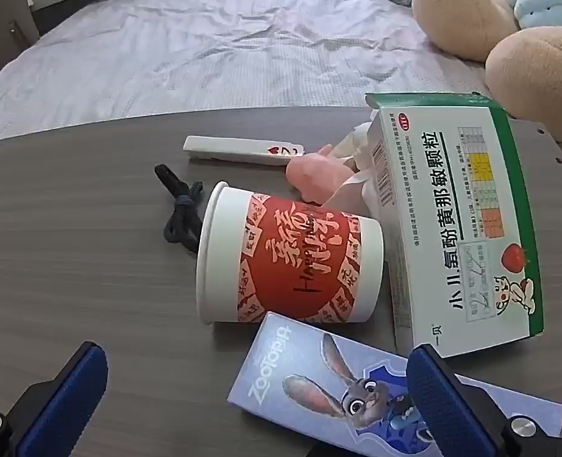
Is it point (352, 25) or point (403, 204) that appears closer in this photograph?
point (403, 204)

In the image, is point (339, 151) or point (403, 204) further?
point (339, 151)

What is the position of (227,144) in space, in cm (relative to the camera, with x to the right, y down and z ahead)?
(-4.1, -6.4, 27.9)

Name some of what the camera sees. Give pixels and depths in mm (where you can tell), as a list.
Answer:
- red-and-white paper cup (288, 263): 159 mm
- blue Zootopia box (343, 395): 136 mm
- grey wooden table (26, 248): 246 mm
- bed (209, 41): 722 mm
- green-and-white medicine box (459, 218): 166 mm
- black cord (178, 212)

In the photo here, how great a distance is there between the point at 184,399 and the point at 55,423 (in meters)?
0.114

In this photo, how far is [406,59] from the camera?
2.082 ft

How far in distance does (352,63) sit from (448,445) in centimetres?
64.8

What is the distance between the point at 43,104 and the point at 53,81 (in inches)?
4.46

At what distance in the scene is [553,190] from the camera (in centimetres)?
25.6

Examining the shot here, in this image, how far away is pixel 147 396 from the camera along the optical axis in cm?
17.4

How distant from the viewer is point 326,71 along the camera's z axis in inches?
23.54

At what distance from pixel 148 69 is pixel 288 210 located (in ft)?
2.037

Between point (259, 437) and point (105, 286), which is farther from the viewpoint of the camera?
point (105, 286)

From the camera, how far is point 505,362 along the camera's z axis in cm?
17.2

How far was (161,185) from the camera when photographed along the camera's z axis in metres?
0.279

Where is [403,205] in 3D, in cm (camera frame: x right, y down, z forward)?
(5.7, -1.1, 16.7)

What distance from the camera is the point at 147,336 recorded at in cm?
19.7

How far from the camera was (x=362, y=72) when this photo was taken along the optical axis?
0.595 m
